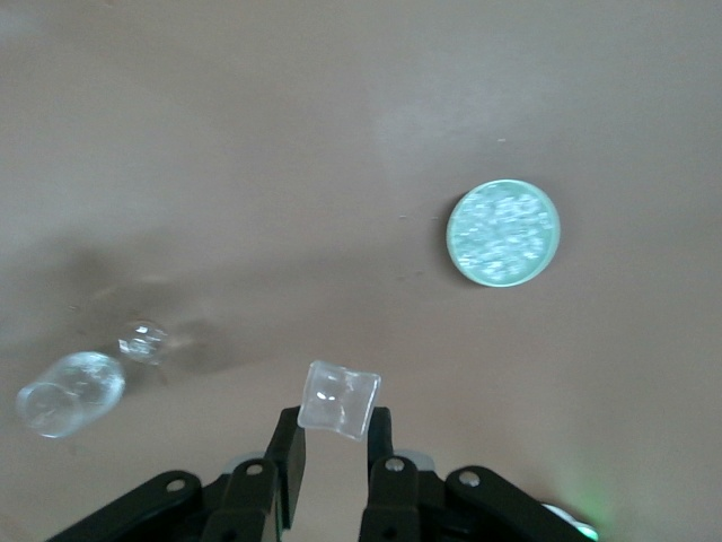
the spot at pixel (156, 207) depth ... 605 mm
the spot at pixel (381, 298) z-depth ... 622 mm
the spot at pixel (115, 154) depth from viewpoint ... 591 mm
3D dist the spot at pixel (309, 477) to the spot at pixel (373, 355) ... 231 mm
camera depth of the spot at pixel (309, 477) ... 688 mm
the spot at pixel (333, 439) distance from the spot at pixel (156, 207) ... 430 mm
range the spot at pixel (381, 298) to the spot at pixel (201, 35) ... 419 mm
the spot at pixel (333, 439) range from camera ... 672 mm
